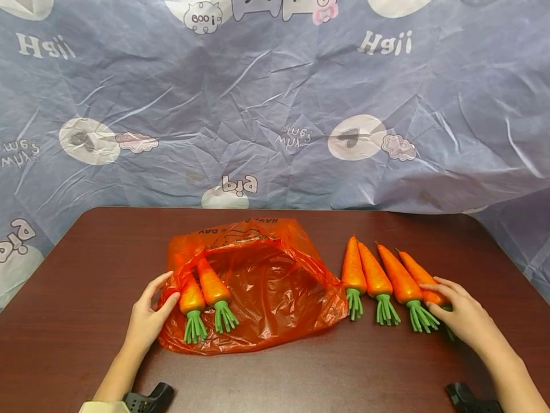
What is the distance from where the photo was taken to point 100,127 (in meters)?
0.58

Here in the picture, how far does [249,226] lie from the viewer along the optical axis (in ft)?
1.88

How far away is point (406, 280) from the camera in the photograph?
0.51 meters

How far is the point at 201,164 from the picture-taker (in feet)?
2.21

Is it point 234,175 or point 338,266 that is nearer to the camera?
point 338,266

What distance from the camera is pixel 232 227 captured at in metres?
0.58

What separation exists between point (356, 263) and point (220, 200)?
41.6cm

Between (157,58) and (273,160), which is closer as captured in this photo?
(157,58)

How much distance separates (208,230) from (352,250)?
11.98 inches

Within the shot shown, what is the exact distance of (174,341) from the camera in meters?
0.43

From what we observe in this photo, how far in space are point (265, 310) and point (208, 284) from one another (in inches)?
4.54

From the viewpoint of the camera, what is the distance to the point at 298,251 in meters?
0.48

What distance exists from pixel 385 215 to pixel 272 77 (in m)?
0.48

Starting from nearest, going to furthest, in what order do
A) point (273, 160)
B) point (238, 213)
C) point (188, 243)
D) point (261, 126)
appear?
point (188, 243)
point (261, 126)
point (273, 160)
point (238, 213)

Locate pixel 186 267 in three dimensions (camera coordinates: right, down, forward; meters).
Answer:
(-0.151, 0.117, 0.455)

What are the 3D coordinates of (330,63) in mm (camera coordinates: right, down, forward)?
(107, -308, 536)

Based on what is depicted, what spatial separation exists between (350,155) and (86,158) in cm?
65.3

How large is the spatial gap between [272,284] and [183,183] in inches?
15.33

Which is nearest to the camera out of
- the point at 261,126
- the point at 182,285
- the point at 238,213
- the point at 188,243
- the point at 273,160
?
the point at 182,285

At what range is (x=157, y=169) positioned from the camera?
0.68 m

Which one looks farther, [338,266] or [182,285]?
[338,266]

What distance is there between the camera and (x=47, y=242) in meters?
0.60

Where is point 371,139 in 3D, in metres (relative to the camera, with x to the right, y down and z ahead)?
(0.226, -0.174, 0.657)
